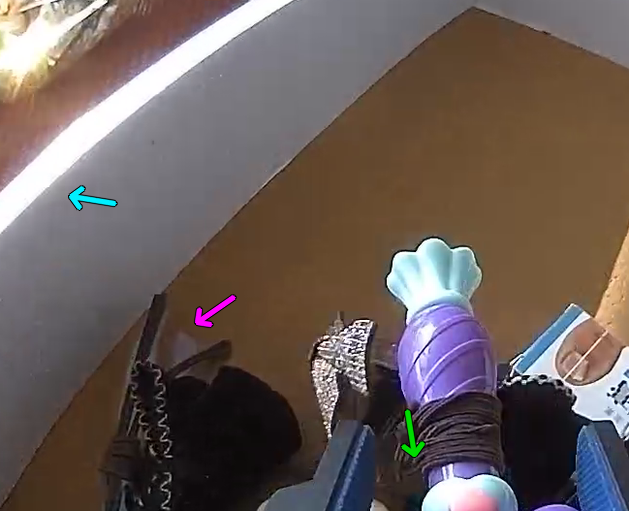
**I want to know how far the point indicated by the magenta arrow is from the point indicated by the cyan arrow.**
0.084 meters

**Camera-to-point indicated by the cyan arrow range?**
0.190 meters

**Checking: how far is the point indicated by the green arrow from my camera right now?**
0.112 meters

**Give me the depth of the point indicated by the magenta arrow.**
0.251 meters

